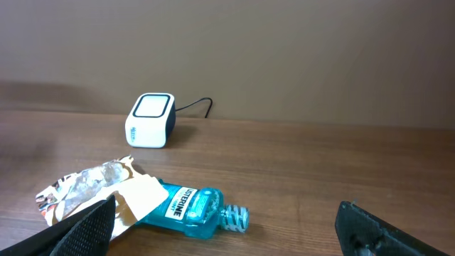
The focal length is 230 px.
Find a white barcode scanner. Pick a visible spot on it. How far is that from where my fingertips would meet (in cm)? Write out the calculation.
Where the fingertips would meet: pixel (224, 211), depth: about 9.5 cm
White barcode scanner: pixel (151, 120), depth: about 48.4 cm
Forward = object depth - fingertip depth = 48.4 - 9.5 = 38.9 cm
Right of the fingertips: about -15.6 cm
Down from the fingertips: about -4.9 cm
Straight-line distance = sqrt(forward^2 + right^2 + down^2) = sqrt(38.9^2 + (-15.6)^2 + (-4.9)^2) = 42.2 cm
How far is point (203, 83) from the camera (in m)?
0.601
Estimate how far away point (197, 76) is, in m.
0.594
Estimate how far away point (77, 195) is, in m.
0.303
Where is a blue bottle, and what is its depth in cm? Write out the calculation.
Position in the image: (193, 212)
Edge pixels: (159, 205), (248, 220)
Span in the image = sqrt((248 - 159)^2 + (220 - 205)^2) = 90 px
Real span: about 11.3 cm
Distance from the camera = focal length * real span / span in the image = 230 * 11.3 / 90 = 28.9 cm
